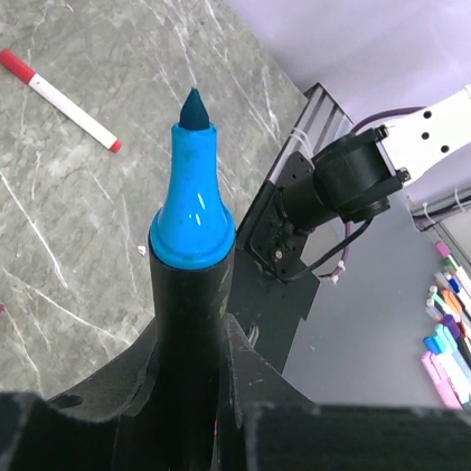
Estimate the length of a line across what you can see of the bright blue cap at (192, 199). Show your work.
Physical span ≈ 2.5 cm
Edge pixels: (192, 130), (192, 270)
Span in pixels = 270 − 130 = 140 px
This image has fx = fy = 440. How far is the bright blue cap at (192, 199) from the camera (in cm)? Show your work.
Distance from the camera = focal length × physical span / span in pixels = 440 × 2.5 / 140 = 7.9 cm
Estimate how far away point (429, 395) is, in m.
0.622
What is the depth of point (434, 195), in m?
0.772
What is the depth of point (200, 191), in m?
0.076
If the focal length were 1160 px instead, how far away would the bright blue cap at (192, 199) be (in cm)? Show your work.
Distance from the camera = focal length × physical span / span in pixels = 1160 × 2.5 / 140 = 20.7 cm
